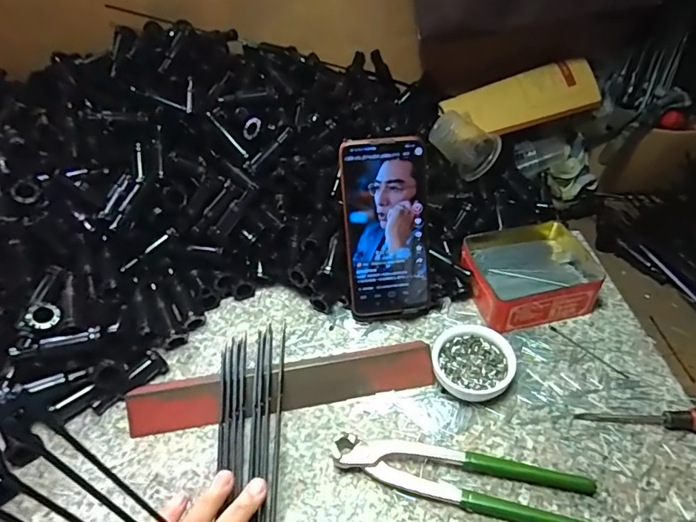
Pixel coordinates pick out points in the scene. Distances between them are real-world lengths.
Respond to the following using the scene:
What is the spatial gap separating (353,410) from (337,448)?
4.8cm

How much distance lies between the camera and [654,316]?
1.686ft

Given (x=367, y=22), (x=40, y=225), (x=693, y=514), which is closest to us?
(x=693, y=514)

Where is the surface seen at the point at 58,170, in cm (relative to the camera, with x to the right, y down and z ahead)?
(-29.7, -9.4, 52.0)

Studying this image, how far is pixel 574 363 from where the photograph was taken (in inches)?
17.52

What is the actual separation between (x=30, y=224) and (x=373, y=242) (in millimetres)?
333

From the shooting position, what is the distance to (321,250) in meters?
0.497

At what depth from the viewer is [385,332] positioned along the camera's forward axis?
1.590 ft

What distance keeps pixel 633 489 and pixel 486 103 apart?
1.580ft

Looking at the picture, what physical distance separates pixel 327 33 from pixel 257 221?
0.991ft

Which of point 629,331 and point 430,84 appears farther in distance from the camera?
point 430,84

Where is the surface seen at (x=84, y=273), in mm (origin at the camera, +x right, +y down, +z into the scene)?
(-255, 12, 490)

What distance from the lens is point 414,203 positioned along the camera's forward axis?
445 mm

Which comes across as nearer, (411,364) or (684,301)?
(411,364)

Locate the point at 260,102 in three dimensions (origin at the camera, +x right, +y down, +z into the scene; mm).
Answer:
(-101, -186, 573)

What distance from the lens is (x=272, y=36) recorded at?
0.652 metres

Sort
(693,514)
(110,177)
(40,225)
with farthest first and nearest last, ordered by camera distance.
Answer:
(110,177)
(40,225)
(693,514)

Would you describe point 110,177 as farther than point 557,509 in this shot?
Yes

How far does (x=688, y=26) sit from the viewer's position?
57.4 centimetres

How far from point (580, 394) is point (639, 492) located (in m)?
0.088

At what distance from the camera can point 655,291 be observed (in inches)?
21.44

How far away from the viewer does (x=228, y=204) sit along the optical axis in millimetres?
502

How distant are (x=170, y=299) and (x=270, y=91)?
0.263 meters
